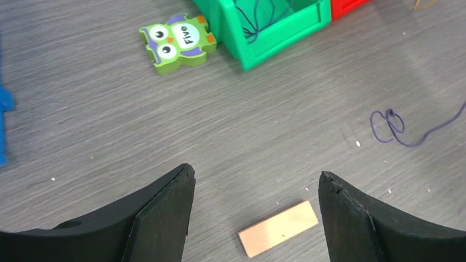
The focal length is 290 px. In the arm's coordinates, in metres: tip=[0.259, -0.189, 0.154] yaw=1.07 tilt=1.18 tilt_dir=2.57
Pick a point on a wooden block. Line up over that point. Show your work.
Wooden block: at (294, 221)
Spot straight below the gripper: (233, 203)
Offset right in the image ≈ 0.057 m
Offset up in the image ≈ -0.017 m
Image right, in the arm's axes = (cos(yaw), sin(yaw)) = (cos(1.07), sin(1.07)) = (0.480, 0.877)
Image up, in the arm's axes = (-sin(yaw), cos(yaw)) = (-0.877, 0.480)
Move = offset right × image right + offset up × image up = 0.057 × (0.480, 0.877) + (-0.017) × (-0.877, 0.480) = (0.042, 0.042) m
New position = tip + move = (0.259, -0.189) + (0.042, 0.042) = (0.301, -0.147) m
Length of the move = √(0.042² + 0.042²) = 0.059 m
Already lined up (within 0.02 m)? 0.059 ≥ 0.02, so no
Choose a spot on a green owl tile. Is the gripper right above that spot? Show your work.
Green owl tile: at (179, 41)
Spot straight below the gripper: (233, 203)
Offset right in the image ≈ -0.062 m
Offset up in the image ≈ 0.162 m
Image right, in the arm's axes = (cos(yaw), sin(yaw)) = (cos(1.07), sin(1.07)) = (0.480, 0.877)
Image up, in the arm's axes = (-sin(yaw), cos(yaw)) = (-0.877, 0.480)
Move = offset right × image right + offset up × image up = -0.062 × (0.480, 0.877) + 0.162 × (-0.877, 0.480) = (-0.172, 0.023) m
New position = tip + move = (0.259, -0.189) + (-0.172, 0.023) = (0.087, -0.166) m
Length of the move = √((-0.172)² + 0.023²) = 0.174 m
Lined up (within 0.02 m)? 0.174 ≥ 0.02, so no
